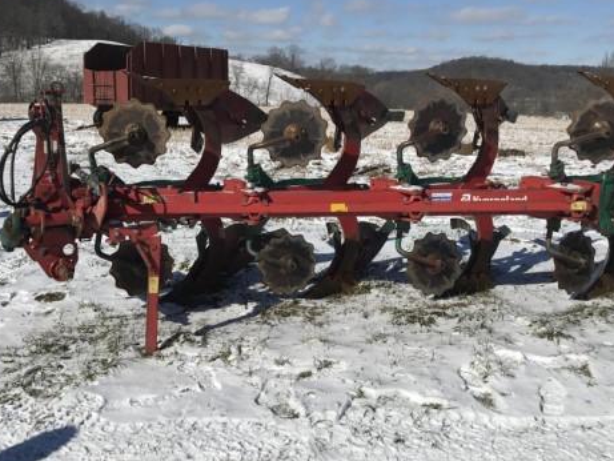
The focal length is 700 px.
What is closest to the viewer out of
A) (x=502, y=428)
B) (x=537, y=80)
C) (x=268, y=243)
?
(x=502, y=428)

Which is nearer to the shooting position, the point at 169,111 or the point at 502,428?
the point at 502,428

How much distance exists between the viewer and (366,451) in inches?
136

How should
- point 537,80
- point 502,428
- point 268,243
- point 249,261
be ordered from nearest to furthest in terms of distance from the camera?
point 502,428, point 268,243, point 249,261, point 537,80

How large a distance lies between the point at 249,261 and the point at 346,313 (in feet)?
4.60

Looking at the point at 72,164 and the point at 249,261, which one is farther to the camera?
the point at 249,261

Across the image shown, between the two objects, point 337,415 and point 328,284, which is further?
point 328,284

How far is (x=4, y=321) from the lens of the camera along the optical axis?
5.23m

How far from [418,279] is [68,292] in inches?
116

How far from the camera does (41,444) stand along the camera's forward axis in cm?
350

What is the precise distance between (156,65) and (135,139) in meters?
13.5

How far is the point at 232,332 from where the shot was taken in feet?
16.4

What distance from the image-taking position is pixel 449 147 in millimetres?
5400

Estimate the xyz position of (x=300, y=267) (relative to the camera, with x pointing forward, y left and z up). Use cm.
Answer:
(536, 5, -28)

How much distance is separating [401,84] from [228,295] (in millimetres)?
15416

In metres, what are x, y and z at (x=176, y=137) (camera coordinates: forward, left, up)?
(20.16, 3.78, 2.68)

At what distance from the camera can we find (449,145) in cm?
540

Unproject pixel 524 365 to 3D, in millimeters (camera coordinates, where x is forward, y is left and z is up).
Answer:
(4389, -1369, -853)

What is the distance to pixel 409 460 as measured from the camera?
337 centimetres

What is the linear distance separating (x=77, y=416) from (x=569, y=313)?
143 inches

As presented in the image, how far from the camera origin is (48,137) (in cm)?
461

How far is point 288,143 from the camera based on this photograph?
16.5 ft

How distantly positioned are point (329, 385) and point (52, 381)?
167 centimetres
